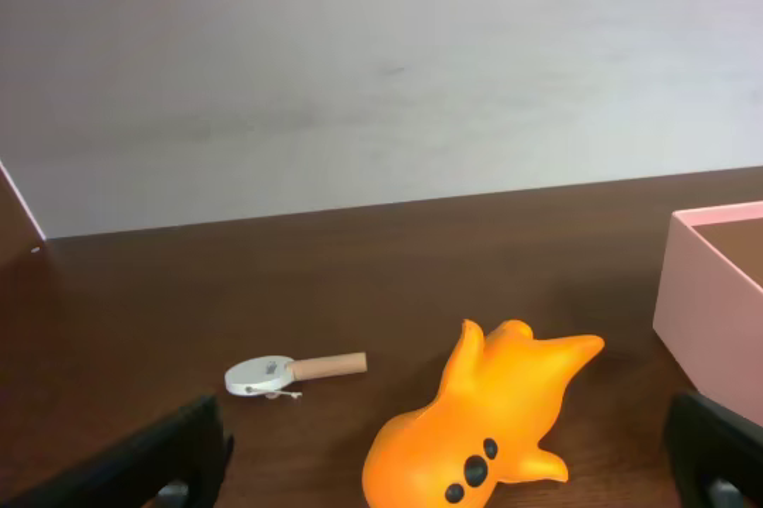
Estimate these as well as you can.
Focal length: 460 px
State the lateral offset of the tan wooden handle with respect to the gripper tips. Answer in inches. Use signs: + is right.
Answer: -3.1
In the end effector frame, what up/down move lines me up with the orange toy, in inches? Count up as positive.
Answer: -4.0
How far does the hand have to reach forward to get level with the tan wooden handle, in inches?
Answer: 7.9
